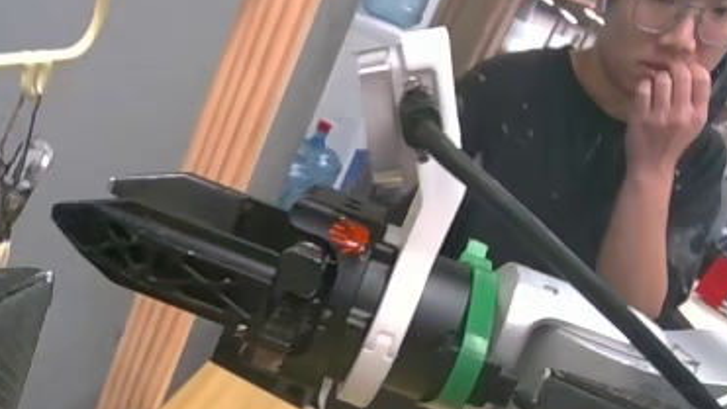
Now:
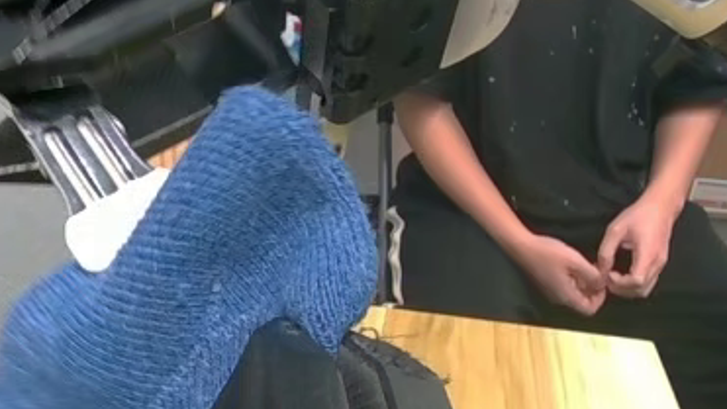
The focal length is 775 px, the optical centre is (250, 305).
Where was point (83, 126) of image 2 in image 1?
moved
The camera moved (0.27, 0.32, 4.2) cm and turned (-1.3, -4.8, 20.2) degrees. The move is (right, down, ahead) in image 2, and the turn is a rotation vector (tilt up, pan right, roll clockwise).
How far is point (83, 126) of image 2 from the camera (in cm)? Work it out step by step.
Same point in image 1: it moved, so can't triangulate
Estimated depth: about 12.9 cm
